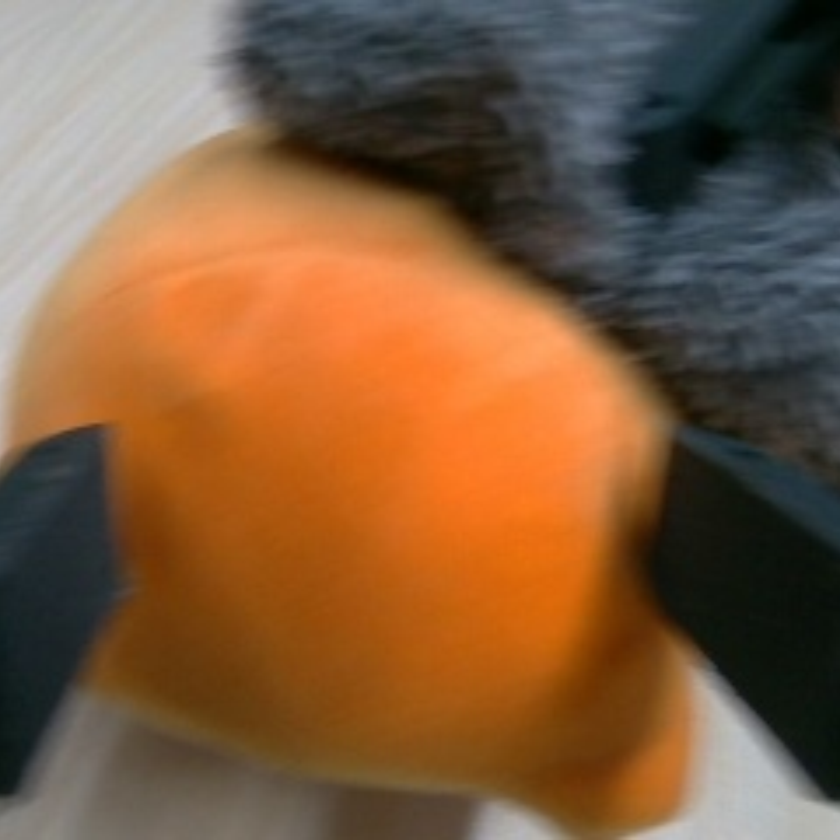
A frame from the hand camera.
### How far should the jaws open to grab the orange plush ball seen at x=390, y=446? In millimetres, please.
82

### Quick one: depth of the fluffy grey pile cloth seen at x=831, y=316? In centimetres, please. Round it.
11

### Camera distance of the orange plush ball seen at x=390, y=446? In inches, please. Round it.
4

